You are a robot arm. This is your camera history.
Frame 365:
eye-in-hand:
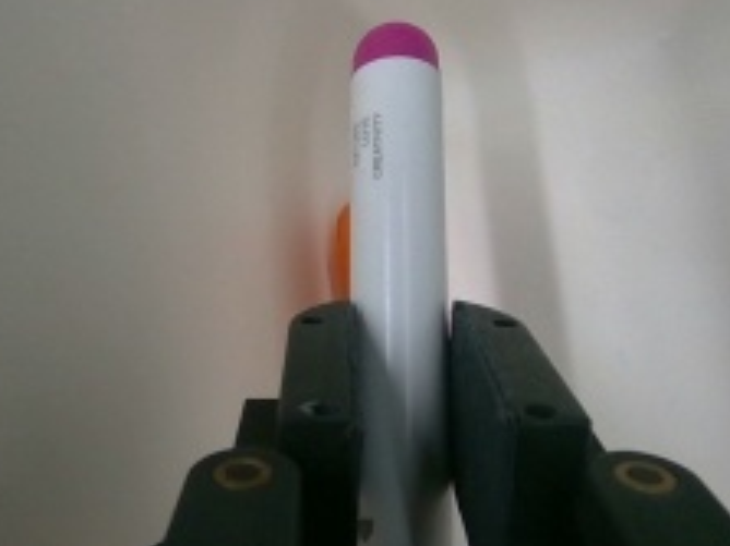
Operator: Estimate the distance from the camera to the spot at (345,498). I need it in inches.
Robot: 2.9 inches.
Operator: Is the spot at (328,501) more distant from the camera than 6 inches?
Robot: No.
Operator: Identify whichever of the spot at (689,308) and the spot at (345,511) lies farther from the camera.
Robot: The spot at (689,308) is more distant.
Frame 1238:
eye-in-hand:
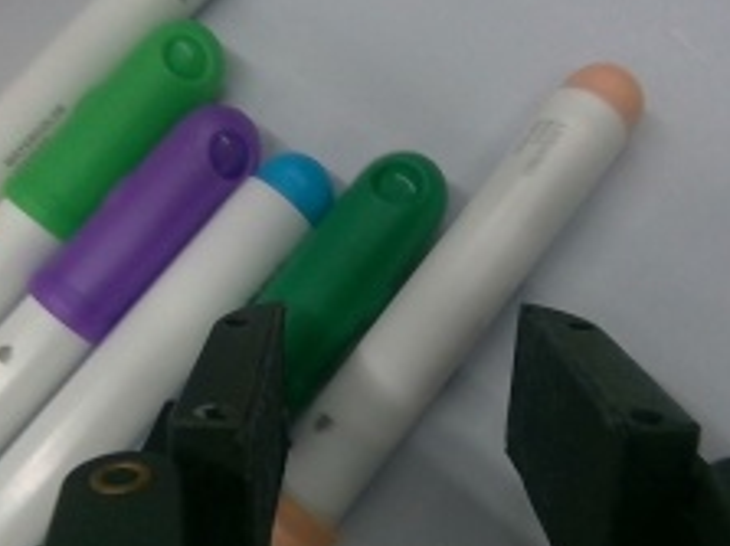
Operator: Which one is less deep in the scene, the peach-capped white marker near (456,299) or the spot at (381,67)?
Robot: Going with the peach-capped white marker near (456,299).
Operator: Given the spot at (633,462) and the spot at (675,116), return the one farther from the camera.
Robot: That would be the spot at (675,116).
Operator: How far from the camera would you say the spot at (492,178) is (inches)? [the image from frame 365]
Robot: 7.6 inches from the camera.
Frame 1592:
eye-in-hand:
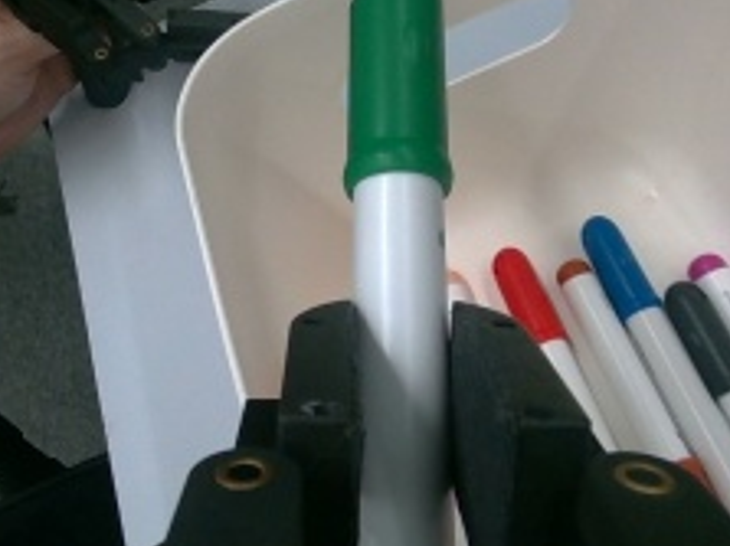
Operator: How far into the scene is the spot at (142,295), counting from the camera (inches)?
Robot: Looks like 13.9 inches.
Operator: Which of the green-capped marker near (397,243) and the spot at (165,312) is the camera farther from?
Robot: The spot at (165,312) lies farther out.
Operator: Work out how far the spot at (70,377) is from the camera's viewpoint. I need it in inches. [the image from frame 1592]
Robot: Approximately 44.8 inches.
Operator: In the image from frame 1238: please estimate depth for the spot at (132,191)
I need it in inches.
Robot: Close to 4.8 inches.
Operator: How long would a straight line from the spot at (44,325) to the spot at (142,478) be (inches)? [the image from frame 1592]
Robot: About 39.1 inches.
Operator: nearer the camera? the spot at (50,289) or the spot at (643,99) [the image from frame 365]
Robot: The spot at (50,289) is closest.
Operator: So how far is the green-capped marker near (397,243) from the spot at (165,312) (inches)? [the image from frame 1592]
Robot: 10.4 inches
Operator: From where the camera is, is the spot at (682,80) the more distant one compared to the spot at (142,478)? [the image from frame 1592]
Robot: No.
